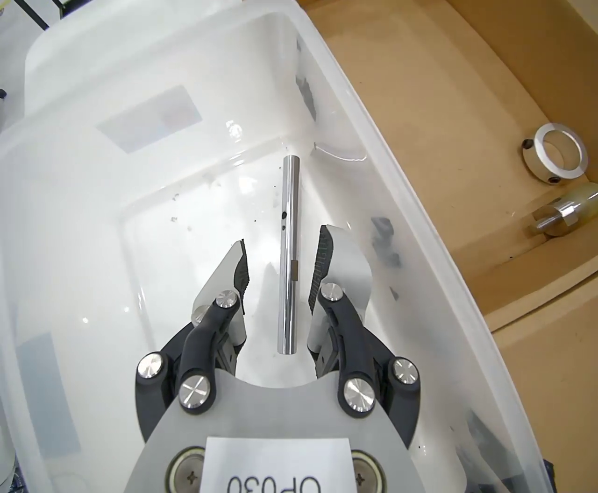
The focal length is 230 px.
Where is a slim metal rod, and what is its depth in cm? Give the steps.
Position in the image: (289, 262)
Endpoints: (286, 354), (292, 155)
Apparent size = sqrt((292 - 286)**2 + (354 - 155)**2) = 199 px
Physical size ~ 15.2 cm
Depth = focal length * physical size / apparent size = 230 * 15.2 / 199 = 17.6 cm
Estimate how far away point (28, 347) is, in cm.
20.2
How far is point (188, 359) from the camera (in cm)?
6.5
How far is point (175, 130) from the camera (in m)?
0.164
